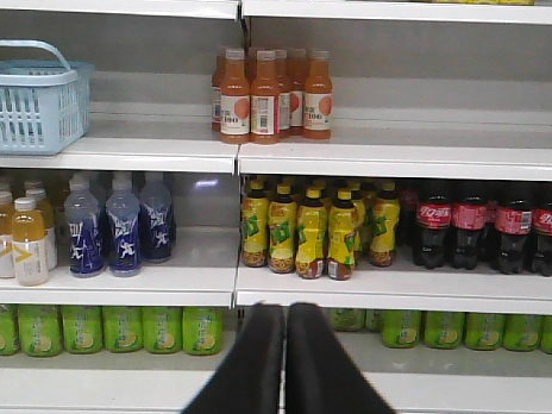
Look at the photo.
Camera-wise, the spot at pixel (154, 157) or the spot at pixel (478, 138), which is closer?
The spot at pixel (154, 157).

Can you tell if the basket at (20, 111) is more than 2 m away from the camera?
No.

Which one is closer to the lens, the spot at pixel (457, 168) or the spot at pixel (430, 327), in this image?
The spot at pixel (457, 168).

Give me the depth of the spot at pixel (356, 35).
About 1.43 m.

